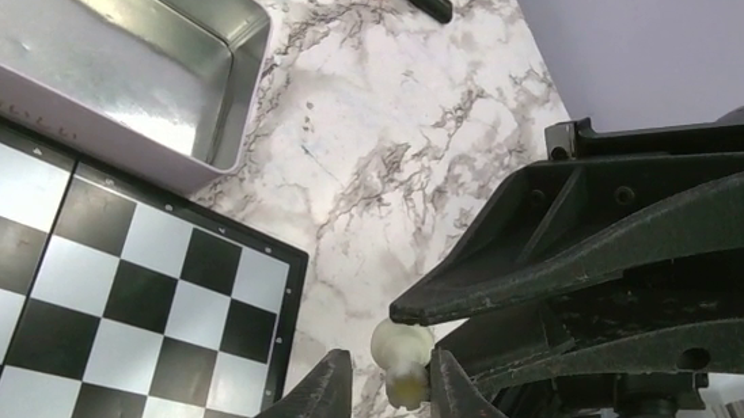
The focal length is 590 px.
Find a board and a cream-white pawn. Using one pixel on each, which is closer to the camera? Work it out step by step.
Board: at (67, 311), depth ≈ 27.4 cm
Cream-white pawn: at (402, 342), depth ≈ 15.7 cm
Compare the depths: 15.7 < 27.4
Answer: cream-white pawn
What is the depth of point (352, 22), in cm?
47.0
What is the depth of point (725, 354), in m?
0.165
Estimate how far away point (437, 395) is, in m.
0.115
